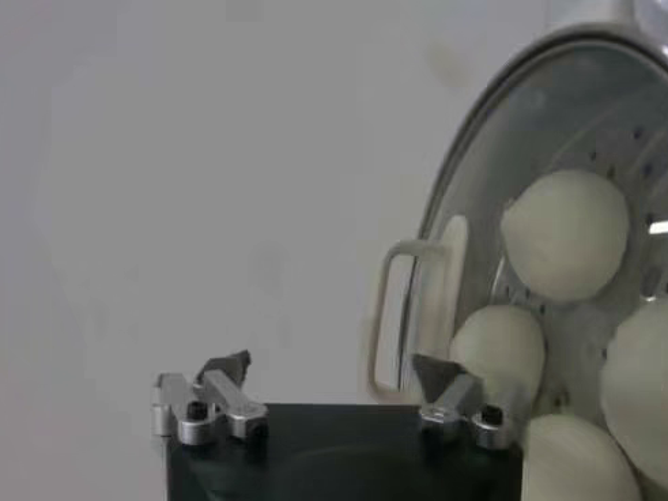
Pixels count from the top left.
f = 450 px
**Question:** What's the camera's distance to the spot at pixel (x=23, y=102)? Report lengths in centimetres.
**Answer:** 55 centimetres

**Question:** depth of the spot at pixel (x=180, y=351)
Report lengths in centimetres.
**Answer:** 54 centimetres

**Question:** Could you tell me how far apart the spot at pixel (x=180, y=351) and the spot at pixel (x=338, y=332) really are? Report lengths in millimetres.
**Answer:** 196 millimetres

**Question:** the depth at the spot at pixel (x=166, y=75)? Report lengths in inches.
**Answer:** 23 inches

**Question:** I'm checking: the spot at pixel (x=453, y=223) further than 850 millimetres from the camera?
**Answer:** nope

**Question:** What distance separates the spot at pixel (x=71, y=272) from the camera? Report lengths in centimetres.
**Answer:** 53 centimetres

